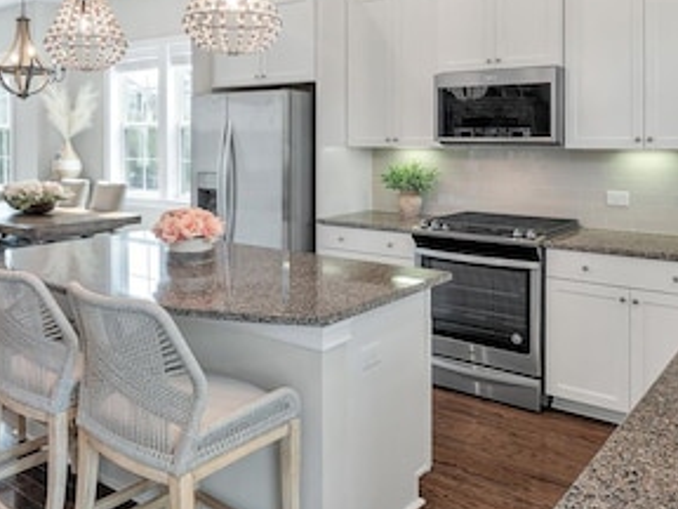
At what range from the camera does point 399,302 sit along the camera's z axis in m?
2.57

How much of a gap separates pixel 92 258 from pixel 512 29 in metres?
2.50

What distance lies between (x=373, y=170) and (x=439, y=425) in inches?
76.9

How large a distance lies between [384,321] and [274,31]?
1311 millimetres

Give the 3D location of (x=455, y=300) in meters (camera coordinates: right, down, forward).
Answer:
(0.63, 0.23, 3.89)

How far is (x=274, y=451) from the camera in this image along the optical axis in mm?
2389

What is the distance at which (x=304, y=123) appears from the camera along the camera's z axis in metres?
4.45

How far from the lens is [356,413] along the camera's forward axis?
7.93ft

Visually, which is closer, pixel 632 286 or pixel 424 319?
pixel 424 319

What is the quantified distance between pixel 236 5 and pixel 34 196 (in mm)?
3358

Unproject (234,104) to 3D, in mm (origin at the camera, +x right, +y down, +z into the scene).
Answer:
(-705, -1011, 4549)

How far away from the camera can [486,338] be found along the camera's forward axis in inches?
151

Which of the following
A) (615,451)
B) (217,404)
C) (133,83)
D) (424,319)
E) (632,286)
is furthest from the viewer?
(133,83)

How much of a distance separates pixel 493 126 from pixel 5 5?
6.62 meters

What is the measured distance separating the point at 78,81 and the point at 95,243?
5.01m

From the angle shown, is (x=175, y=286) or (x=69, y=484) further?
(x=69, y=484)

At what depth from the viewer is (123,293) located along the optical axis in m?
2.32

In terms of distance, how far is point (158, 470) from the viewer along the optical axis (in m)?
1.94

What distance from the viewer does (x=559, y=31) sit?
143 inches

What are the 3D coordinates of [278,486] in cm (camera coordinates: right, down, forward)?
(-20, 75, 240)

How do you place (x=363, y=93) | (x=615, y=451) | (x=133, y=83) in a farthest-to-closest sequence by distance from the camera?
(x=133, y=83), (x=363, y=93), (x=615, y=451)

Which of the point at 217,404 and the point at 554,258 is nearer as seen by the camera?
the point at 217,404

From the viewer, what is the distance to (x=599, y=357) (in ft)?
11.6
